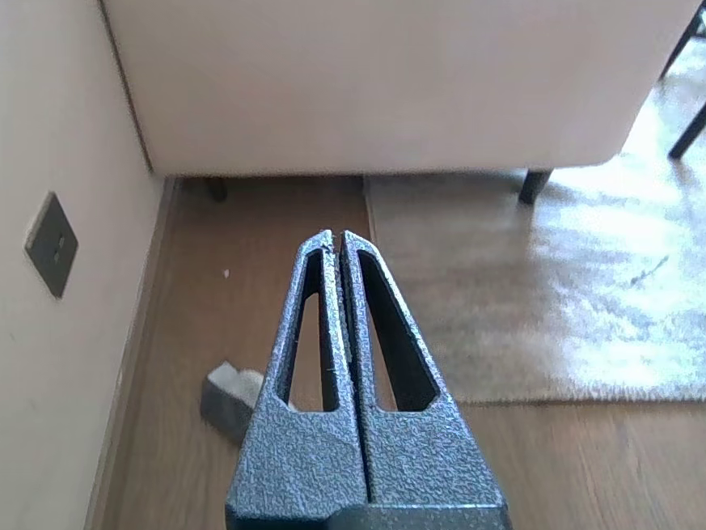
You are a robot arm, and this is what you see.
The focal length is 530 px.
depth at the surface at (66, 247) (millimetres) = 560
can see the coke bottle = no
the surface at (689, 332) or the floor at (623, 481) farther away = surface at (689, 332)
